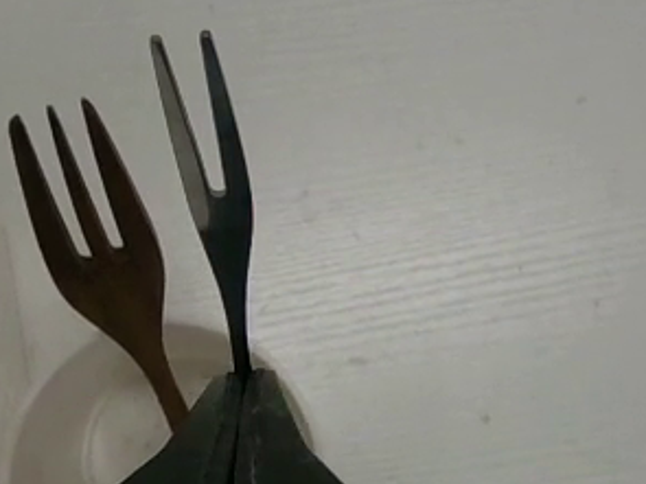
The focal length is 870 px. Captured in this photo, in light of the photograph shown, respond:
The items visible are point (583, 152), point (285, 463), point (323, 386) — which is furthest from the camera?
point (583, 152)

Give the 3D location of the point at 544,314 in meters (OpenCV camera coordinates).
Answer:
(0.074, 0.025, 0.296)

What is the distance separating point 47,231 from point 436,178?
0.526ft

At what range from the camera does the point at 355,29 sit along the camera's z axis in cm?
30.9

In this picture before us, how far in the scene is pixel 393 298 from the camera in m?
0.292

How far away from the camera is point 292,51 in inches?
12.02

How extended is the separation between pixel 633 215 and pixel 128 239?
193 mm

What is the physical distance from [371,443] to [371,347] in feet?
0.104

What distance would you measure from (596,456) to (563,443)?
0.46 inches

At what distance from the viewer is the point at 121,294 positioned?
0.617ft

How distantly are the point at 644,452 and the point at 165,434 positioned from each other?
0.521 feet

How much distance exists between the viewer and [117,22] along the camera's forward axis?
0.990ft

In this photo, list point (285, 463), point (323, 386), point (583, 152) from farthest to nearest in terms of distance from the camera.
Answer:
point (583, 152), point (323, 386), point (285, 463)

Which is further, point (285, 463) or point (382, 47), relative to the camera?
point (382, 47)

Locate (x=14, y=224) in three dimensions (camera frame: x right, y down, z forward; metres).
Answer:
(-0.104, -0.006, 0.285)

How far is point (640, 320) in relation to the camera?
0.980 ft

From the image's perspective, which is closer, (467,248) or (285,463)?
(285,463)

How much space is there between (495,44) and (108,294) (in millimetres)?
184

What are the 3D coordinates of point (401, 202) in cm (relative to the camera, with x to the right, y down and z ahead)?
(2.7, -1.3, 29.9)

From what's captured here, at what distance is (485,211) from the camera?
30.1 centimetres

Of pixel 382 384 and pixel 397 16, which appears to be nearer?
pixel 382 384

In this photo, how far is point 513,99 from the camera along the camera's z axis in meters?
0.309

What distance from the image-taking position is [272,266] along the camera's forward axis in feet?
0.953
